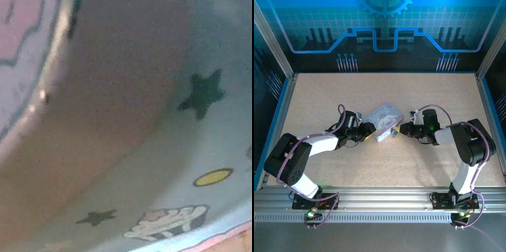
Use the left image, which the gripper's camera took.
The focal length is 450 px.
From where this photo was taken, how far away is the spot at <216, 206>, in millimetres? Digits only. 84
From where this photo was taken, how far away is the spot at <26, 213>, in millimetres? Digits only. 59
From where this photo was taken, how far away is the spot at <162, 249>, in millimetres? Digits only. 100
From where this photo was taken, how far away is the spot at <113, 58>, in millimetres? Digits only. 47
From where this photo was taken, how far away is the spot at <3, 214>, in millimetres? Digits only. 58
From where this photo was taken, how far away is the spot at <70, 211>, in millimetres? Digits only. 62
